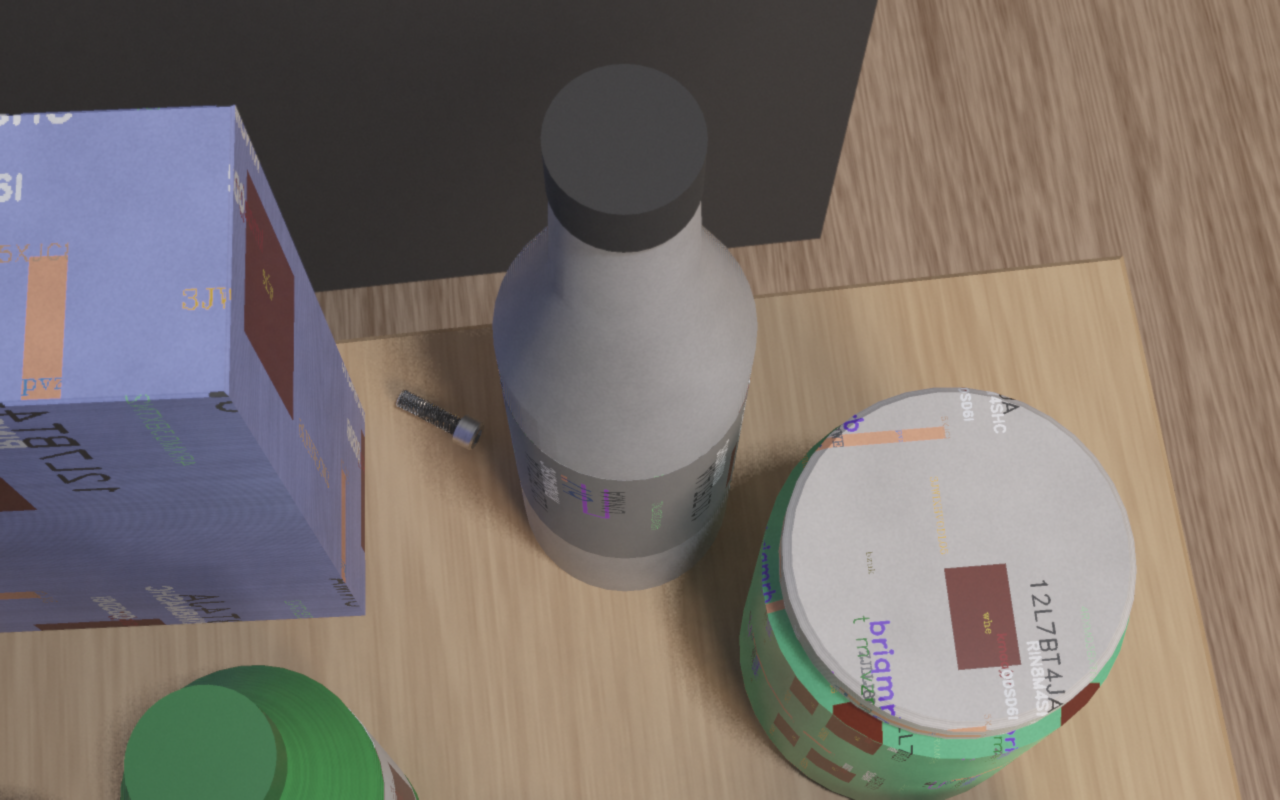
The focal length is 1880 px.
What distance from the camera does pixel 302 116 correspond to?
1028 mm

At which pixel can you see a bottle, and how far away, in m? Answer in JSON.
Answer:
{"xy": [625, 338], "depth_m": 0.385}

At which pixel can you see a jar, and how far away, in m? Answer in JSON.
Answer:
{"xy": [934, 594], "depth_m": 0.424}

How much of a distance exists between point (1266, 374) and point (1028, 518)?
2.889 feet

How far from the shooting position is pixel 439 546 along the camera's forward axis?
1.805ft

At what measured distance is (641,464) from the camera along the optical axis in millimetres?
426

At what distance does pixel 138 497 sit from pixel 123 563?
61mm

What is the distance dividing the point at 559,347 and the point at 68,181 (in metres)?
0.104

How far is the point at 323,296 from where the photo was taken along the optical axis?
1260 millimetres

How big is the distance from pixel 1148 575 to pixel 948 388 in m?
0.142

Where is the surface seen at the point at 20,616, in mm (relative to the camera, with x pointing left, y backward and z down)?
(172, -522, 60)

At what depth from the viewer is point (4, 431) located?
37.0cm

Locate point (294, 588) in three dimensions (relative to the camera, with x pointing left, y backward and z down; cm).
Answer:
(9.3, -50.7, 5.1)

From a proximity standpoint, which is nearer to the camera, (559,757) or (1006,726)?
(1006,726)

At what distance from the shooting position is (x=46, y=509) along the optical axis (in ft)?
1.388

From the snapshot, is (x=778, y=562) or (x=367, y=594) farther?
(x=367, y=594)

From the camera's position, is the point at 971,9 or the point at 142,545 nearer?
the point at 142,545

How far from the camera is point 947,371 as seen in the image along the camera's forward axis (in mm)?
568

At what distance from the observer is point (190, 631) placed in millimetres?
541
